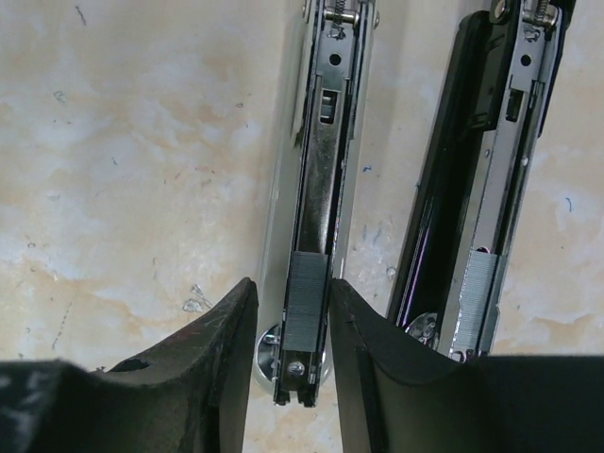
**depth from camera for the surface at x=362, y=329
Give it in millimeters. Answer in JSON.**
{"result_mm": 94}

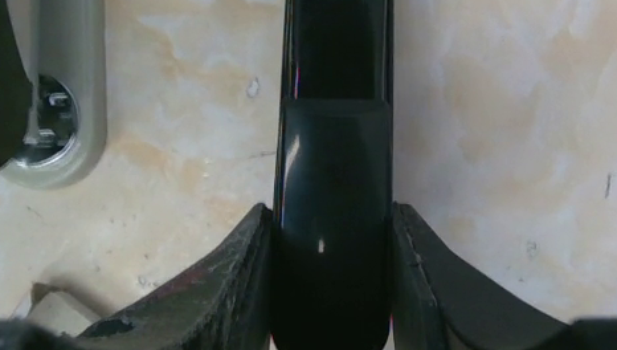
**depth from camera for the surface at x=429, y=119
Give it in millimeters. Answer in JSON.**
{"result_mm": 178}

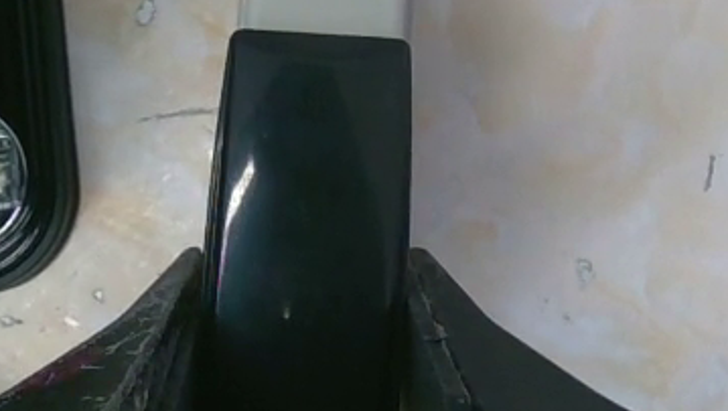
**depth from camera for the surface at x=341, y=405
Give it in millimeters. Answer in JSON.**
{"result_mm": 117}

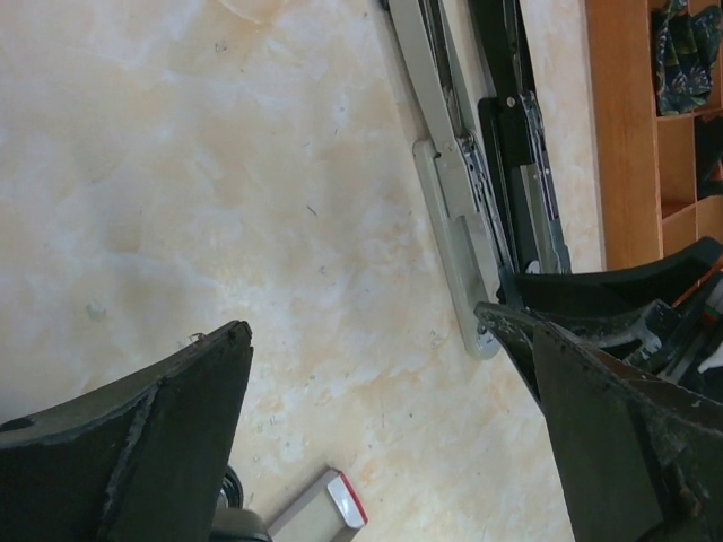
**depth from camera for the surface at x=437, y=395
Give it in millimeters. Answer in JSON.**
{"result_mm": 311}

